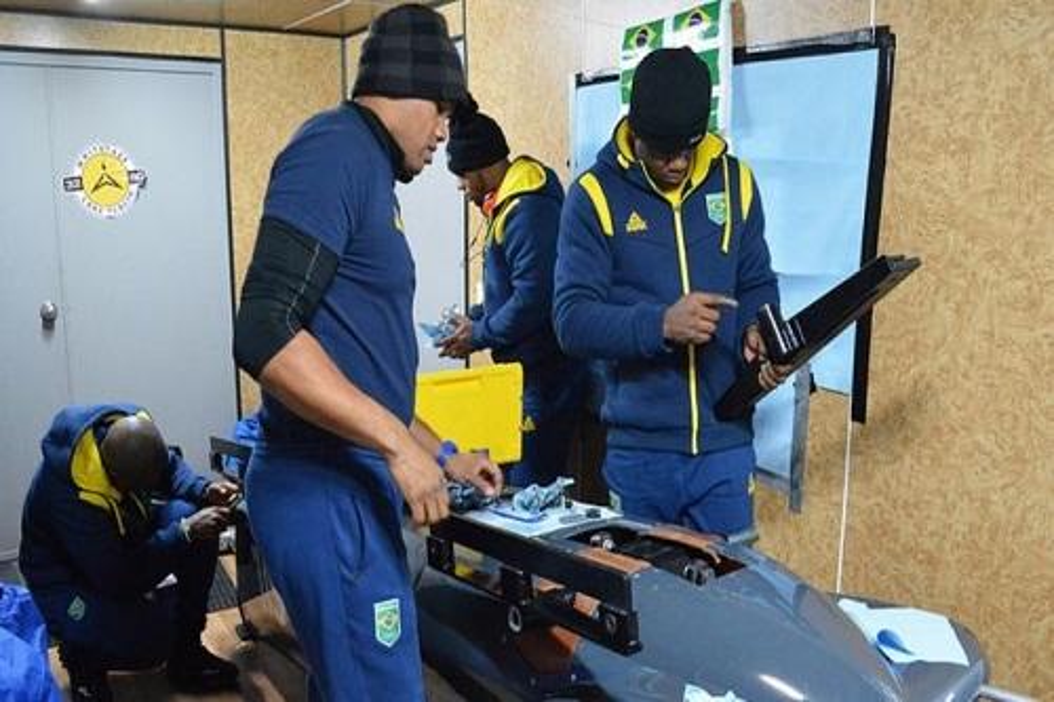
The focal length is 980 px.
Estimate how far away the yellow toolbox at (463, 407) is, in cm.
248.0
